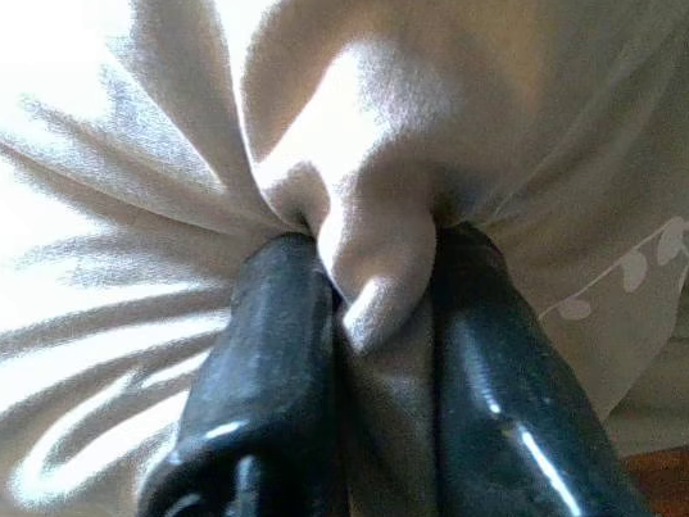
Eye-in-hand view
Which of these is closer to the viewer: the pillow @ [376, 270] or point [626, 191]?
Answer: The pillow @ [376, 270].
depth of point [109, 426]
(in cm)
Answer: Approximately 9.2 centimetres.
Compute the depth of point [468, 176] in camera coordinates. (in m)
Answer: Approximately 0.062 metres.
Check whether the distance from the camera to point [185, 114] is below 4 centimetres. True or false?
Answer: False.
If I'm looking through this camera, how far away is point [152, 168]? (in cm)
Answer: Approximately 8.2 centimetres.
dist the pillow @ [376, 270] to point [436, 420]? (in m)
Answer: Approximately 0.019 metres.
